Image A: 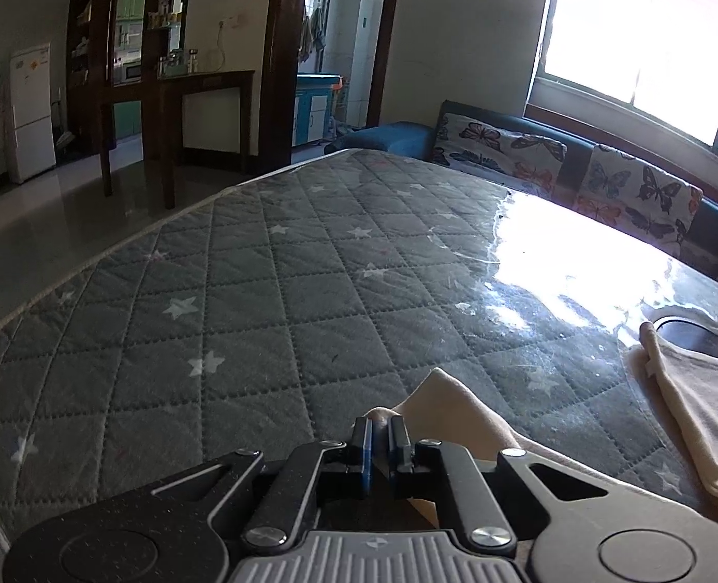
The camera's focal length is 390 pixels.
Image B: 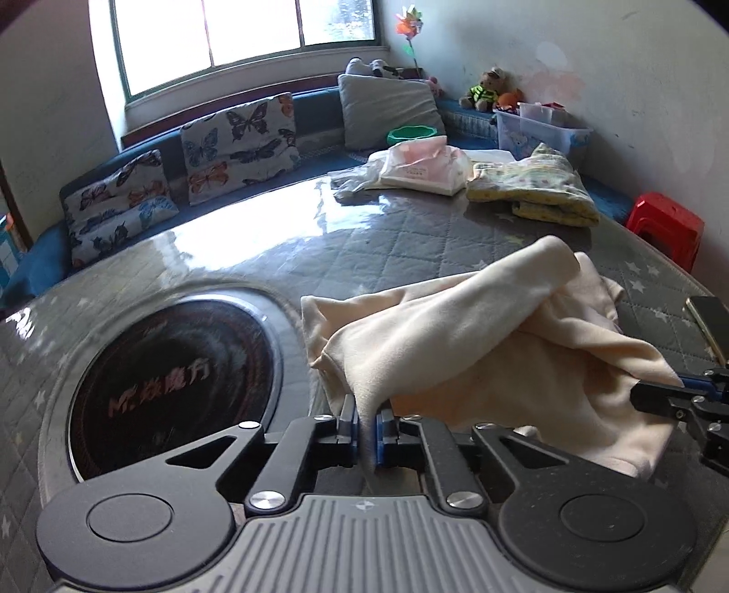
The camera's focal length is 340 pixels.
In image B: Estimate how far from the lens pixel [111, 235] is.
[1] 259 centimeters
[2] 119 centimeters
2
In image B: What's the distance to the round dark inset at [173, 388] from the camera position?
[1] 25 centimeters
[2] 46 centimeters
1
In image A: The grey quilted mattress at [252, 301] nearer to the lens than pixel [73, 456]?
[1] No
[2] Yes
1
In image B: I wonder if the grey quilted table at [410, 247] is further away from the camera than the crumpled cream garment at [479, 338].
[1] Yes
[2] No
1
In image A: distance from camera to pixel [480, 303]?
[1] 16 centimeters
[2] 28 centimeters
2
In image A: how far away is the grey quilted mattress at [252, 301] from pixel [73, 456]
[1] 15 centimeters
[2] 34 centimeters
1
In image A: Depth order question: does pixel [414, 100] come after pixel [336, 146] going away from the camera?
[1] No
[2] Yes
2
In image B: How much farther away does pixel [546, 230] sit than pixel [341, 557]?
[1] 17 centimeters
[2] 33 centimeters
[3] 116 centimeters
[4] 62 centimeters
2
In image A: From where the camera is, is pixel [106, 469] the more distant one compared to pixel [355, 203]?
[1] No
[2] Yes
1
